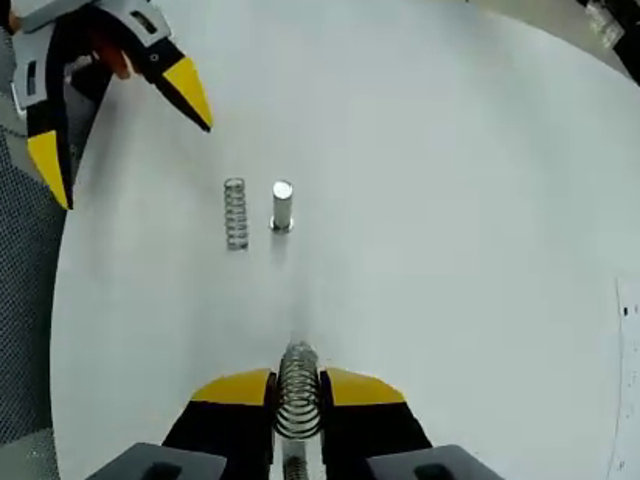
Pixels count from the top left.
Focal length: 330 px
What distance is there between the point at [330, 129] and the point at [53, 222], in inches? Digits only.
10.5
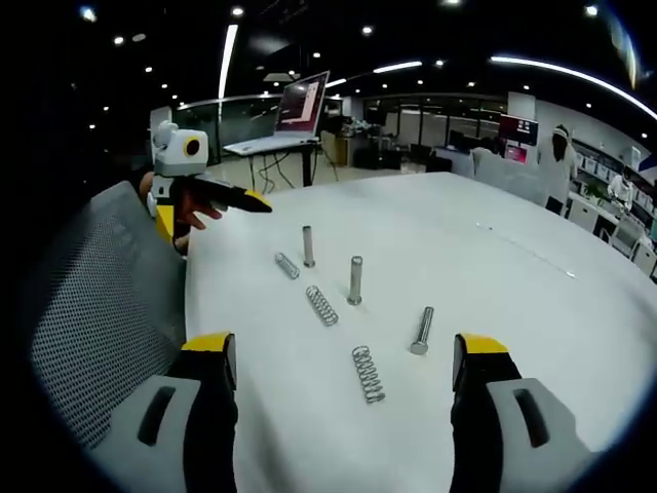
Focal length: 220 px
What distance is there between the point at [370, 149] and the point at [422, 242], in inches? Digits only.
193.8
